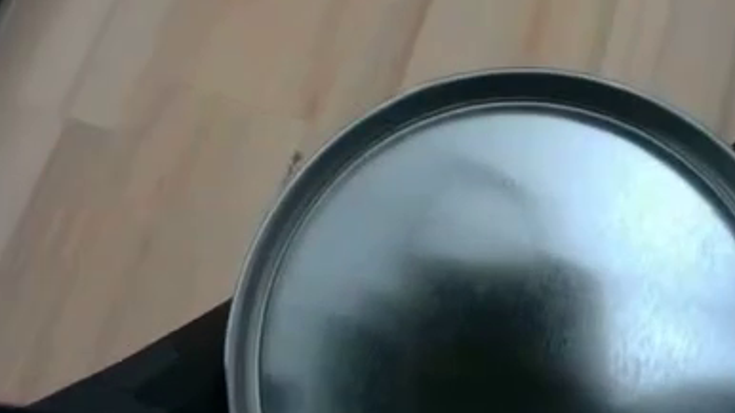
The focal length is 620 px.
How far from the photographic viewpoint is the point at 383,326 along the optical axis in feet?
0.24

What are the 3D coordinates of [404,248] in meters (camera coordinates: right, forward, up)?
(0.005, 0.075, -0.005)

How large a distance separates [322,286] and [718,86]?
0.15 meters

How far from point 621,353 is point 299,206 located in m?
0.04

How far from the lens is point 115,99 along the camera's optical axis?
0.20 m

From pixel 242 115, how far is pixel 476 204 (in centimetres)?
13.0

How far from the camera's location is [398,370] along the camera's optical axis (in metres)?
0.07

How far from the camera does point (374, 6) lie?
0.638 feet

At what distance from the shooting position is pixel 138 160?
193 mm

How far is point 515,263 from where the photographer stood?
0.237 feet

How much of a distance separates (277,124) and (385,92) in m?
0.03

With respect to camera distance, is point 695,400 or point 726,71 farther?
point 726,71

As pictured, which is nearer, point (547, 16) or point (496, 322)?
point (496, 322)

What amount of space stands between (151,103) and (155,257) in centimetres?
4.8

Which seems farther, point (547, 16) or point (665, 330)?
point (547, 16)

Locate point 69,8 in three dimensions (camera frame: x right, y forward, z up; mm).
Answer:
(-94, 210, 63)

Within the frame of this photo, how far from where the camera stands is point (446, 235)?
0.245 feet

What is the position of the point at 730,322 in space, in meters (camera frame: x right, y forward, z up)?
(0.041, 0.065, -0.013)

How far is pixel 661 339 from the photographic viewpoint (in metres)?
0.07

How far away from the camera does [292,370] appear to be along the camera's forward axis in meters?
0.07

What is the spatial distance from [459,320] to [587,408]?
17 mm
